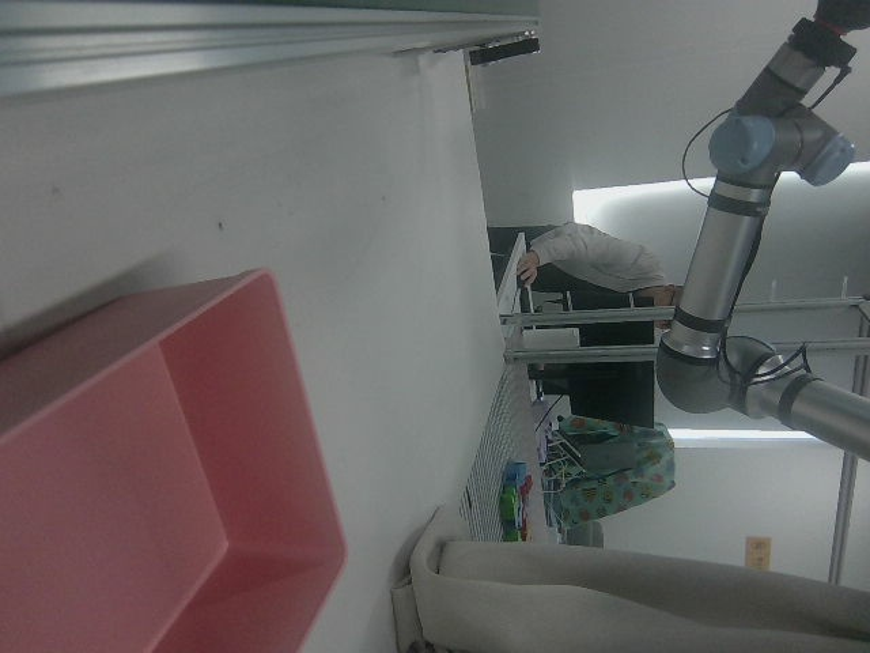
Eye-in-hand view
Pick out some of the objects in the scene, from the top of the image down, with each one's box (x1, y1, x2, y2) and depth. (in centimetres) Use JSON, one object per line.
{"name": "pink plastic bin", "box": [0, 271, 345, 653], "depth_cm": 43.7}
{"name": "white wire rack", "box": [459, 363, 534, 541], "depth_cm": 166.3}
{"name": "beige cloth", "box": [394, 509, 870, 653], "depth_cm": 77.1}

